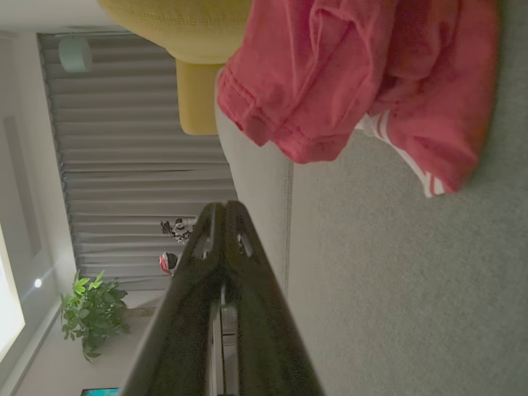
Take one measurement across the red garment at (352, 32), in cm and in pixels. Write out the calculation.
Real size: about 12.2 cm
Edges: (248, 22), (496, 47)
Size in the image = sqrt((496 - 248)^2 + (47 - 22)^2) = 249 px
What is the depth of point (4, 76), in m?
3.458
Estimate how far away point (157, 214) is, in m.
4.201
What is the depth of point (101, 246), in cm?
430.8
